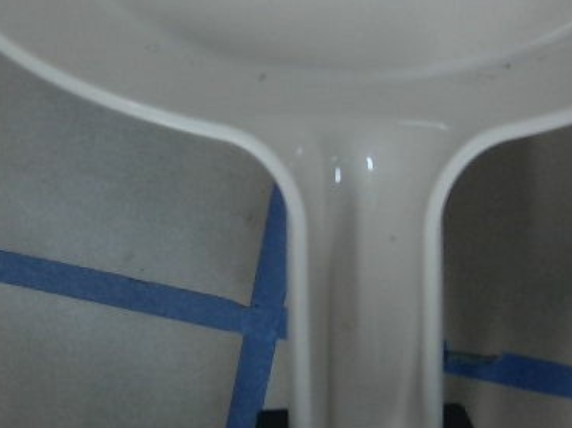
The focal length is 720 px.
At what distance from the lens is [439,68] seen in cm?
19.3

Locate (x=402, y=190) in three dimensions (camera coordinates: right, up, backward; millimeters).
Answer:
(24, 5, -146)

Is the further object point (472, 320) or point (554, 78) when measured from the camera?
point (472, 320)

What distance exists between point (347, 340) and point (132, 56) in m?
0.091

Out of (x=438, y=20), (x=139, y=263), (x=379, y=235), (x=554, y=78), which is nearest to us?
(x=379, y=235)

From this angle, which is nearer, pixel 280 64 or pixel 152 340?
pixel 280 64

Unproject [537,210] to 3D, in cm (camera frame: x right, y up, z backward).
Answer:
(7.1, 0.1, -20.1)

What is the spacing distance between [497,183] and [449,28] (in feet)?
0.148

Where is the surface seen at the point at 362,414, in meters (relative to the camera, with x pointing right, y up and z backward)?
(0.015, -0.039, -0.140)

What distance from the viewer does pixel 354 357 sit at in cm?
14.1

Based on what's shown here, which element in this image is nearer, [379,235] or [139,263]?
[379,235]

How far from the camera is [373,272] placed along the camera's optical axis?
0.469 ft

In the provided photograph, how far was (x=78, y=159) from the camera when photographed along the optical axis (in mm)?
209

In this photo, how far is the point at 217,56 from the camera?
0.640ft

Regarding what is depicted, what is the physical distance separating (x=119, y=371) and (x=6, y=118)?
0.268 ft

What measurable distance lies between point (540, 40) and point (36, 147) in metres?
0.144

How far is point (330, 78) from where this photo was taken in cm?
19.4

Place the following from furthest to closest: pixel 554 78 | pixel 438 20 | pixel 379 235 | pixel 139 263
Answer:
pixel 139 263 → pixel 438 20 → pixel 554 78 → pixel 379 235

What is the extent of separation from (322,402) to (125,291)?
0.093 m

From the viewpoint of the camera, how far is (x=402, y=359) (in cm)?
14.0

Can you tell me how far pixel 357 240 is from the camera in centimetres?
14.4

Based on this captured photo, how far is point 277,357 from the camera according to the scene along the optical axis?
0.705 ft

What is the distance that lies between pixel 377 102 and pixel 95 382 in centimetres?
12.1
